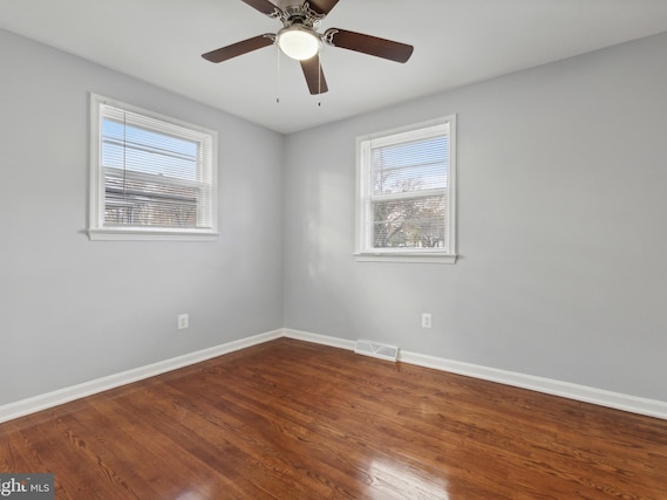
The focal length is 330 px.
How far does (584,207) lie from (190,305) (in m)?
3.34

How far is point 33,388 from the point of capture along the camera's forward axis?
2274 mm

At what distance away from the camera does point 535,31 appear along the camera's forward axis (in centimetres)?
204

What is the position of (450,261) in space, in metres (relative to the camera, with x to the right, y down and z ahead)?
(1.03, 0.10, 2.84)

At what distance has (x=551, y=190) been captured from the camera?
2.39m

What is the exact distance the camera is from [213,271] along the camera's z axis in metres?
3.35

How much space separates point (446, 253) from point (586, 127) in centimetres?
135

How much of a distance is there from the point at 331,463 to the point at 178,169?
270cm

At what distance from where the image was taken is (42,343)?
231 cm

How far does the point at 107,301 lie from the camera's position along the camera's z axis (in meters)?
2.61

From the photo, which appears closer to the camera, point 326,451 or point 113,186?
point 326,451

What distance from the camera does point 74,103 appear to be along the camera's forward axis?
8.02 ft

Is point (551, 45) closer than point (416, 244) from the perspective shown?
Yes

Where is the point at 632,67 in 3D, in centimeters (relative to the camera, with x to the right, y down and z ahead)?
(199, -122, 211)

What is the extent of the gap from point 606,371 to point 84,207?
3.87m

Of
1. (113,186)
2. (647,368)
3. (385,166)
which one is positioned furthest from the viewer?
(385,166)

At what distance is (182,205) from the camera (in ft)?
10.2

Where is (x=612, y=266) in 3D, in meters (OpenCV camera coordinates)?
(1.91, 0.11, 2.17)

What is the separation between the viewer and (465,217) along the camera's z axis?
2.78 m

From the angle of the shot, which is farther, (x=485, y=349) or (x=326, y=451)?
(x=485, y=349)

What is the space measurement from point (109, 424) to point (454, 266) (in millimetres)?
2694

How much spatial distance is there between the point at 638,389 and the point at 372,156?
2.81 m

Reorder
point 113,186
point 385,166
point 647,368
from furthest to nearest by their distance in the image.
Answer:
point 385,166, point 113,186, point 647,368
